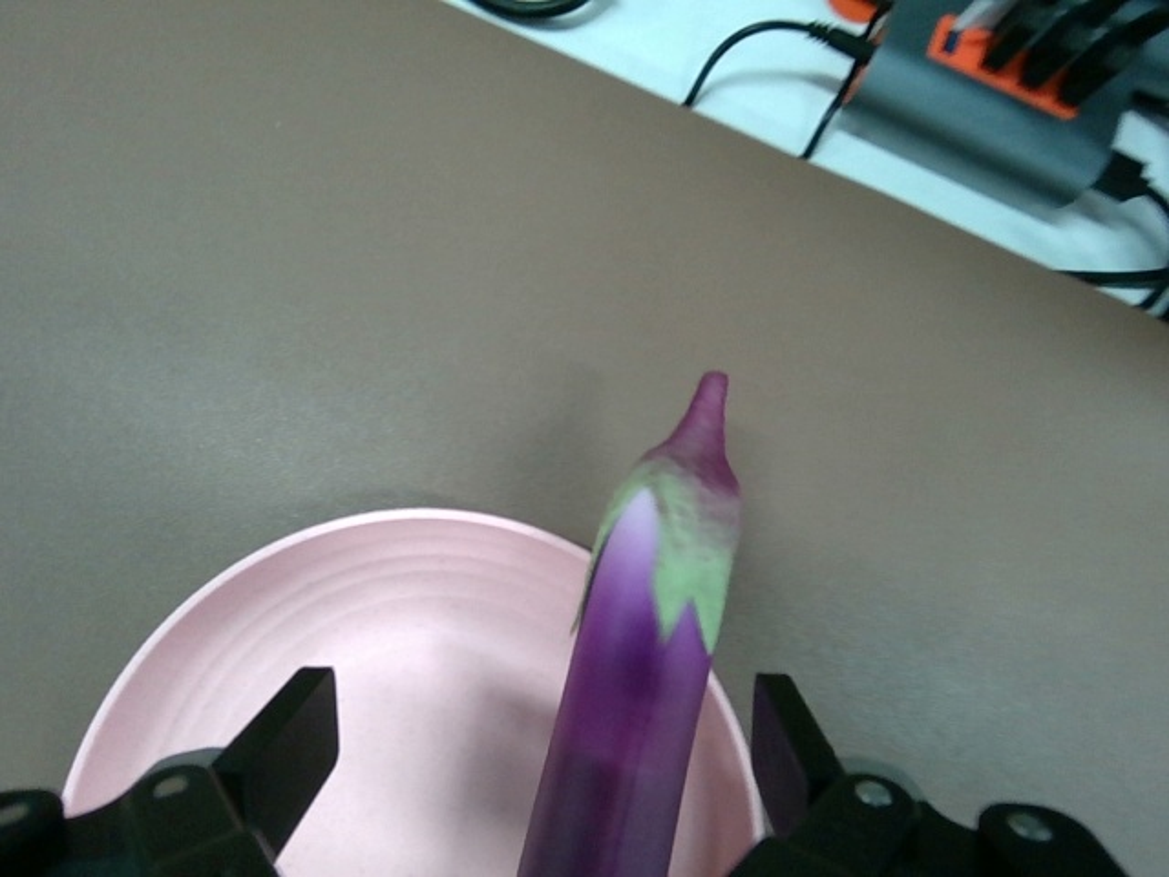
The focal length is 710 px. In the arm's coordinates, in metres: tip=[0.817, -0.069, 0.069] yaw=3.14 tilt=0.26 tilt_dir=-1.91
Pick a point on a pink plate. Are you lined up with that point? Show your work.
Pink plate: at (441, 612)
Where the gripper would land: (545, 714)
Gap right in the picture ≈ -0.031 m
Gap up in the picture ≈ 0.019 m
Picture right, in the arm's axes = (cos(yaw), sin(yaw)) = (cos(3.14), sin(3.14)) = (-1.000, 0.002)
Picture up, in the arm's axes = (-sin(yaw), cos(yaw)) = (-0.002, -1.000)
Move = gap right · picture right + gap up · picture up = -0.031 · (-1.000, 0.002) + 0.019 · (-0.002, -1.000) = (0.031, -0.019) m
New position = tip + move = (0.817, -0.069) + (0.031, -0.019) = (0.848, -0.088) m
Distance to move = √(0.031² + (-0.019)²) = 0.036 m
Lined up (within 0.02 m)? 0.036 ≥ 0.02, so no
